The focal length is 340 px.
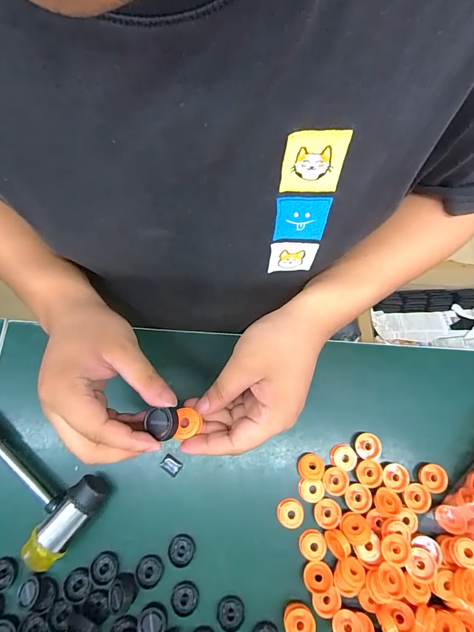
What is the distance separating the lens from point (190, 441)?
25.7 centimetres

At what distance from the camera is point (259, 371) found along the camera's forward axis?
0.248 metres

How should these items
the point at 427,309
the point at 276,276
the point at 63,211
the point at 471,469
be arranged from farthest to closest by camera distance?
the point at 427,309 > the point at 471,469 > the point at 276,276 > the point at 63,211

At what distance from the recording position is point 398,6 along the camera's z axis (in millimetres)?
146

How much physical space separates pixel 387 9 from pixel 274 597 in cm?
43.2

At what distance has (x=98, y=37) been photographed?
14.9 cm

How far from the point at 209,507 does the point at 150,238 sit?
0.267m

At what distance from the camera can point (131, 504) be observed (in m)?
0.341

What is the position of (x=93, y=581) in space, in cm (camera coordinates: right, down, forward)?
(-13.3, 24.6, 31.4)

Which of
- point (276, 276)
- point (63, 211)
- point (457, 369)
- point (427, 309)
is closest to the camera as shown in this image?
point (63, 211)

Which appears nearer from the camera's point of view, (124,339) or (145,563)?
(124,339)

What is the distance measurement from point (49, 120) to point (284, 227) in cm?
15.3

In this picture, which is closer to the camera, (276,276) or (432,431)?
(276,276)

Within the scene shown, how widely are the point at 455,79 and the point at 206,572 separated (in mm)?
419

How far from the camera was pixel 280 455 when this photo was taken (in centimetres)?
34.9

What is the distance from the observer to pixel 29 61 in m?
0.162

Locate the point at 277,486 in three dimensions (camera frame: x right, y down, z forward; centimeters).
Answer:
(4.1, 17.4, 34.6)

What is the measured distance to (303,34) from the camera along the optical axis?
0.149m

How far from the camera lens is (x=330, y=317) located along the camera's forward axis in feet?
0.884

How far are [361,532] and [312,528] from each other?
0.046m

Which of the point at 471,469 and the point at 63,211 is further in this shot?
the point at 471,469

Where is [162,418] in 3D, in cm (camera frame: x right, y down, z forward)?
(-5.3, 7.3, 24.3)

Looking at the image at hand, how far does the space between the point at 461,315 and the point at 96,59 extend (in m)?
1.125
